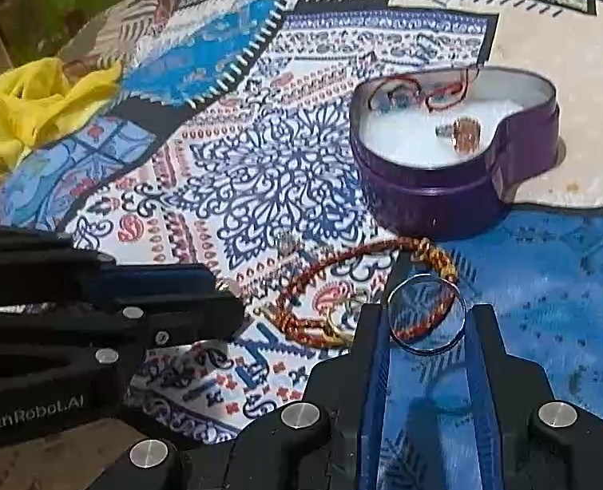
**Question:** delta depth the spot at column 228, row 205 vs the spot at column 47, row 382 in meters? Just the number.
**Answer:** 0.130

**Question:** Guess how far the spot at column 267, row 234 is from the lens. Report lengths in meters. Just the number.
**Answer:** 0.229

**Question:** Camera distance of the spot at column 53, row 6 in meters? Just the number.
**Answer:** 1.371

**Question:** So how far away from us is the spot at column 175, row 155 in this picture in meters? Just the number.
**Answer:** 0.283

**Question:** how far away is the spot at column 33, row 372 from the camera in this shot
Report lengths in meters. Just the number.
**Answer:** 0.120

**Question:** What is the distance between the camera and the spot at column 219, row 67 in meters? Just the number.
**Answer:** 0.359

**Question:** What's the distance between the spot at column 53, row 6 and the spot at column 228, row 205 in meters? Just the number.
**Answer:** 1.582

